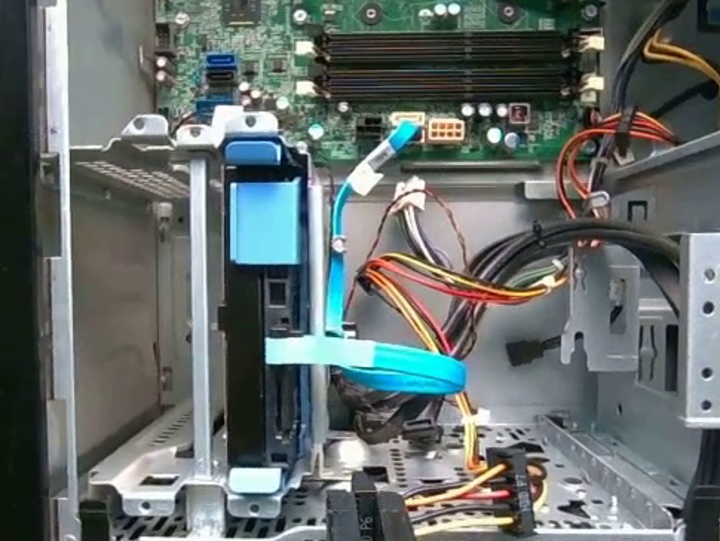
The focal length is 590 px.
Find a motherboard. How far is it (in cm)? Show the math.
Location: (352, 31)
Opposite edges: (156, 47), (599, 47)
Size in the image = 599 - 156 = 443 px
Physical size ≈ 23.3 cm
Depth = focal length · physical size / size in the image = 590 · 23.3 / 443 = 31.0 cm
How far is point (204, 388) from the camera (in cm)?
19.3
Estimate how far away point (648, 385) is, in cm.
27.5
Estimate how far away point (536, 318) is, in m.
0.337
